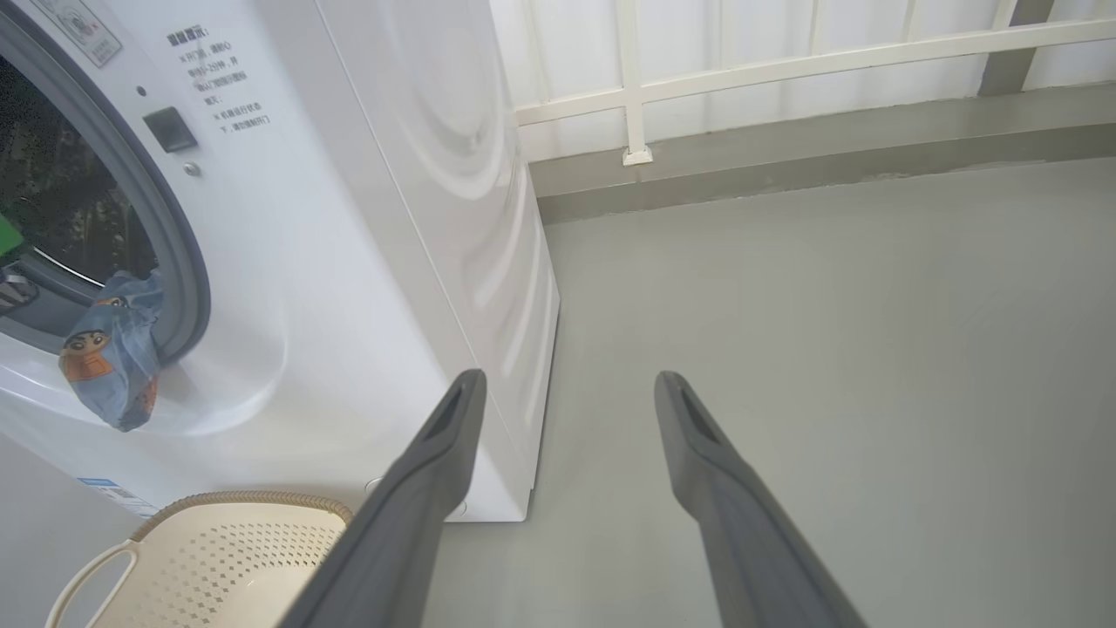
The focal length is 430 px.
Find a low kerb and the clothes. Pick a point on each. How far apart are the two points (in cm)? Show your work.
Low kerb: at (785, 156), depth ≈ 96.2 cm
Clothes: at (113, 350), depth ≈ 36.1 cm
Gap in the image plane ≈ 100.8 cm
Depth gap = 96.2 - 36.1 = 60.1 cm
Distance = √(gap in the image plane² + depth gap²) = √(100.8² + 60.1²) = 117.4 cm
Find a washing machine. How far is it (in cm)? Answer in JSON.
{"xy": [367, 218], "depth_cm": 25.4}
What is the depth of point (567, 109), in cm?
105.8
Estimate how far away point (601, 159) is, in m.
1.170
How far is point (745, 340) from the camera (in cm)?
67.5
